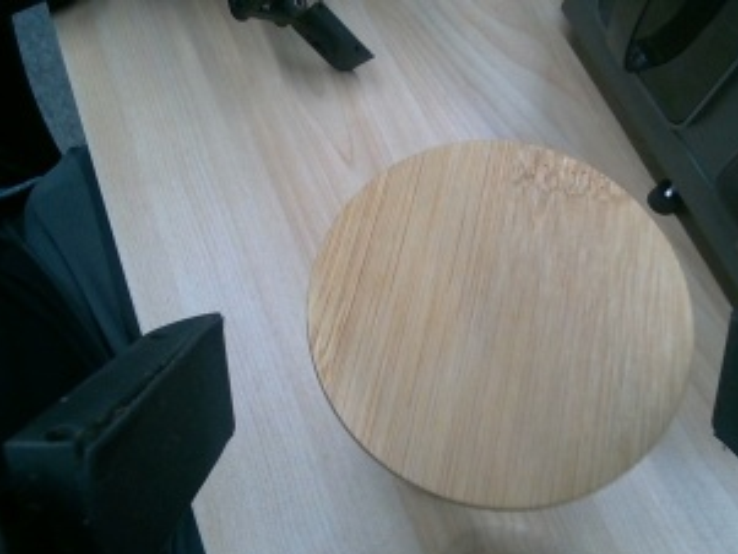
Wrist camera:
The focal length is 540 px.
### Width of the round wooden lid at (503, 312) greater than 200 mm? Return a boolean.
False

